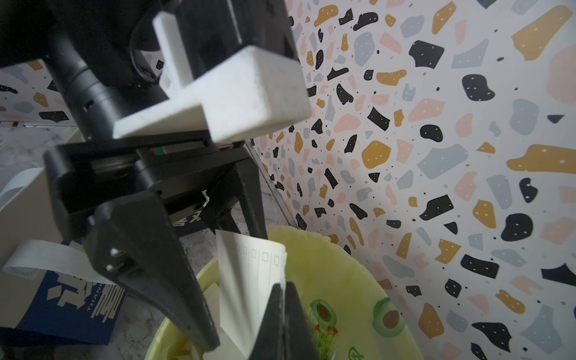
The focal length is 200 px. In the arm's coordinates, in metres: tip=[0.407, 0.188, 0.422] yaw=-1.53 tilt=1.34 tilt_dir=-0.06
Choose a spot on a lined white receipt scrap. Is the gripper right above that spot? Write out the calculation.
Lined white receipt scrap: pixel (250, 258)
Going straight down, the gripper lands at: (254, 325)
Offset right in the image ~ -0.015 m
Offset up in the image ~ 0.021 m
Image right, in the arm's axes = (cos(yaw), sin(yaw)) = (cos(-1.53), sin(-1.53)) = (0.041, -0.999)
Image up, in the arm's axes = (-sin(yaw), cos(yaw)) = (0.999, 0.041)
Move = offset right * image right + offset up * image up = -0.015 * (0.041, -0.999) + 0.021 * (0.999, 0.041) = (0.020, 0.016) m
New position = tip + move = (0.407, 0.188) + (0.020, 0.016) = (0.427, 0.204) m
Length of the move = sqrt(0.020**2 + 0.016**2) = 0.026 m
Lined up (within 0.02 m)? 0.026 >= 0.02, so no
